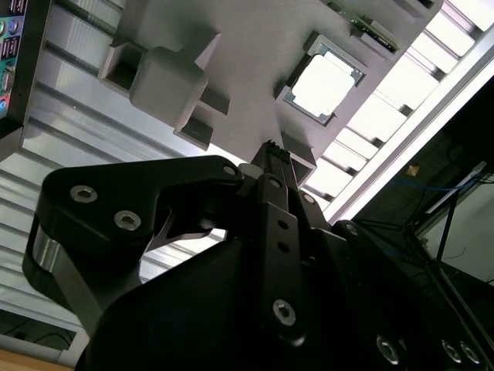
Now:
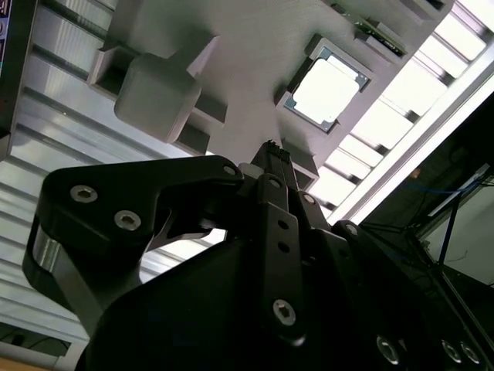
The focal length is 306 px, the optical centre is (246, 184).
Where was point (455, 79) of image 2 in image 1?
[446, 74]
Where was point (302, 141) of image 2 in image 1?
[301, 133]
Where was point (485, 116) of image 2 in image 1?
[482, 114]
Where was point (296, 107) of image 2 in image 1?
[294, 101]
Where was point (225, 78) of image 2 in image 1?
[228, 73]
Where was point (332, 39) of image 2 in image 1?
[329, 35]
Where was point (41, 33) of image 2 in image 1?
[53, 30]
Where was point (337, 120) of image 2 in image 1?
[334, 114]
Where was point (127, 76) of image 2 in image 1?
[142, 66]
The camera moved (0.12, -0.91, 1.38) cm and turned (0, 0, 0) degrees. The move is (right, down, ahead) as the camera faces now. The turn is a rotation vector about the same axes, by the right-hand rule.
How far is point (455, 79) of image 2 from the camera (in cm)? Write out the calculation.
In image 1: (446, 74)
Lens distortion: small
Corrected for the turn = (446, 74) rotated by (0, 0, 0) degrees = (446, 74)
Parallax in x = 446 - 455 = -9 px, too small to triangulate
Estimated depth ~ 26.1 cm
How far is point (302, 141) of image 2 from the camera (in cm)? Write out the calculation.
In image 1: (301, 133)
Lens distortion: small
Corrected for the turn = (301, 133) rotated by (0, 0, 0) degrees = (301, 133)
Parallax in y = 133 - 141 = -8 px, too small to triangulate
Estimated depth ~ 28.5 cm
